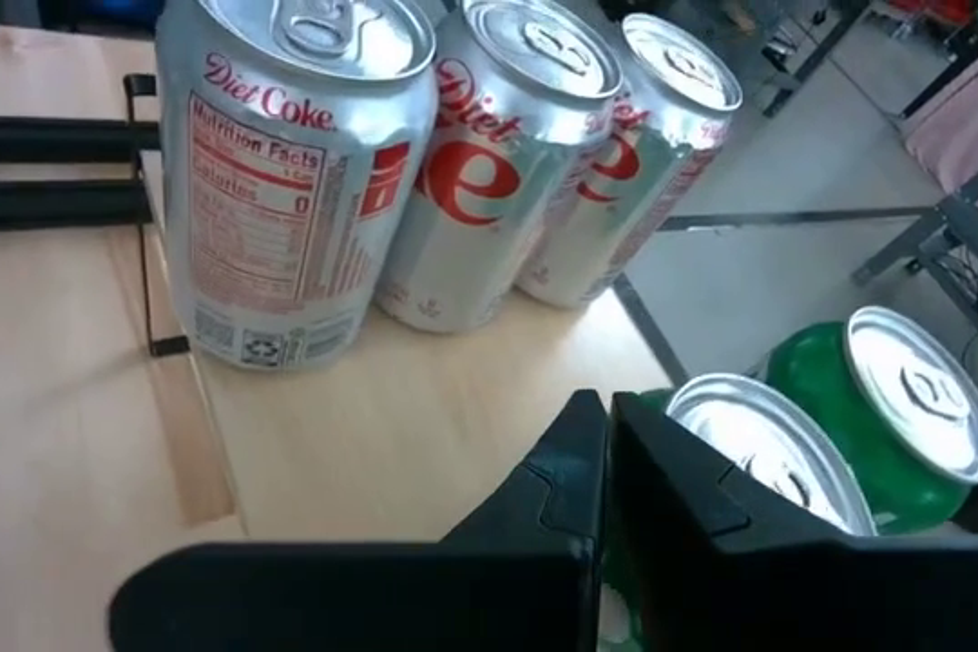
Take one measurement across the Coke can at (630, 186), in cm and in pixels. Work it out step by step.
True size ≈ 12.4 cm
Edge pixels: (584, 303), (691, 36)
Apparent size = √((691 - 584)² + (303 - 36)²) = 288 px
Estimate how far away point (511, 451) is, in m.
0.23
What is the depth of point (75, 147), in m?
0.37
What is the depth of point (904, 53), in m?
5.06
